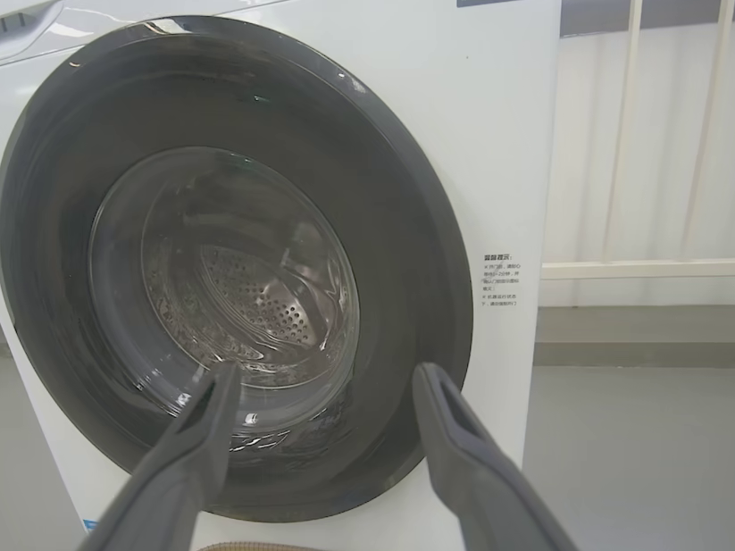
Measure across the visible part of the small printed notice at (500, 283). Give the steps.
Actual size ~ 4.4 cm
Opposite edges: (499, 306), (502, 253)
Size in pixels = sqrt((502 - 499)**2 + (306 - 253)**2) = 53 px
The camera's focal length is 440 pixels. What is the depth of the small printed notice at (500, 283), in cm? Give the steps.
Depth = focal length * actual size / size in pixels = 440 * 4.4 / 53 = 36.5 cm
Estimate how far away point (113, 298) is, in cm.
46.2
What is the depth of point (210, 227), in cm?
42.7
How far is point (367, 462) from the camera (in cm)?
39.6
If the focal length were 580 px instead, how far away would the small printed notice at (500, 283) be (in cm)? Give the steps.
Depth = focal length * actual size / size in pixels = 580 * 4.4 / 53 = 48.2 cm
